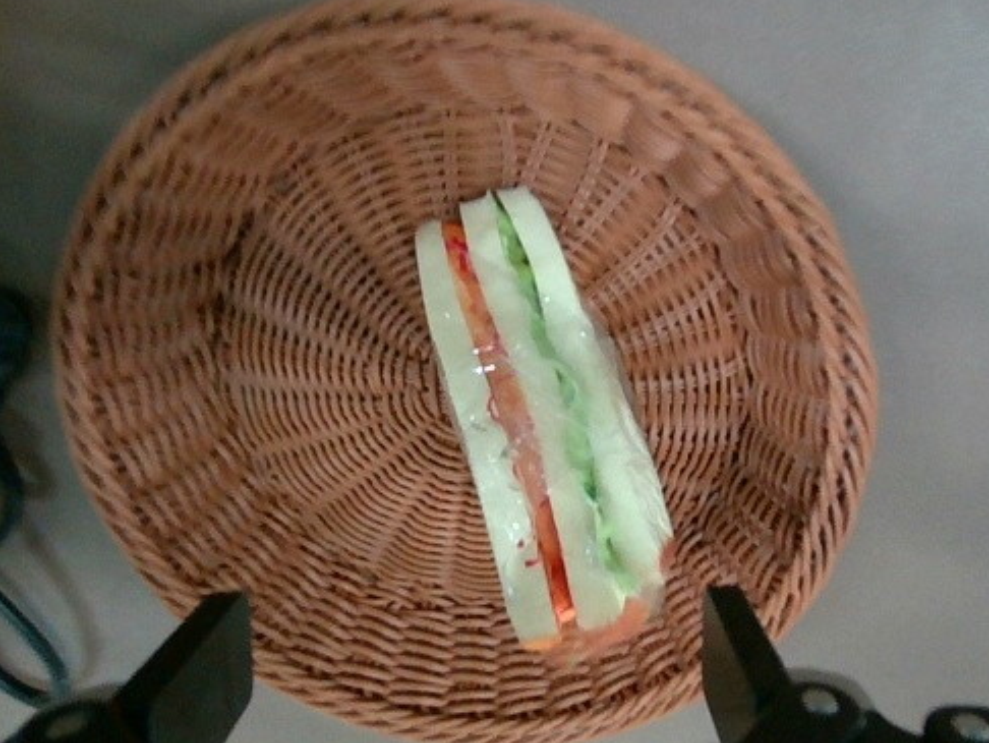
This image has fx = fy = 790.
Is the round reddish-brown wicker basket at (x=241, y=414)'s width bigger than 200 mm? yep
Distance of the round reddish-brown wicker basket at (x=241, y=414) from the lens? The depth is 32.9 cm.
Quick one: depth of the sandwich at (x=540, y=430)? 23.0 cm.
